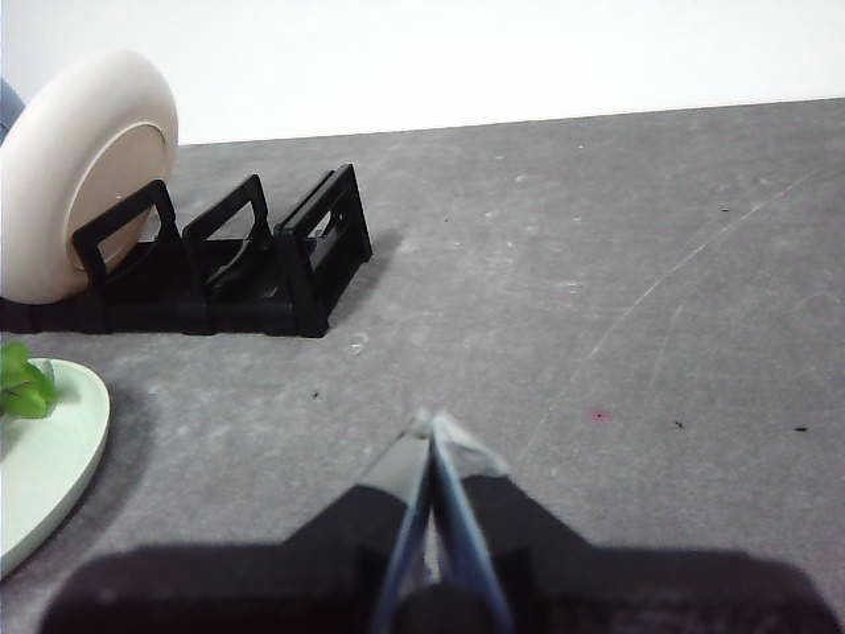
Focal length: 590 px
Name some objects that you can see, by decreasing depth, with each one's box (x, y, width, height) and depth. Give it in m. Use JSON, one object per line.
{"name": "black dish rack", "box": [0, 165, 372, 172], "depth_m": 0.379}
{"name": "beige bowl", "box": [0, 50, 177, 254], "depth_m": 0.376}
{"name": "green leafy vegetable", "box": [0, 342, 57, 77], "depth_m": 0.350}
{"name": "light green plate", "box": [0, 359, 110, 217], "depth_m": 0.323}

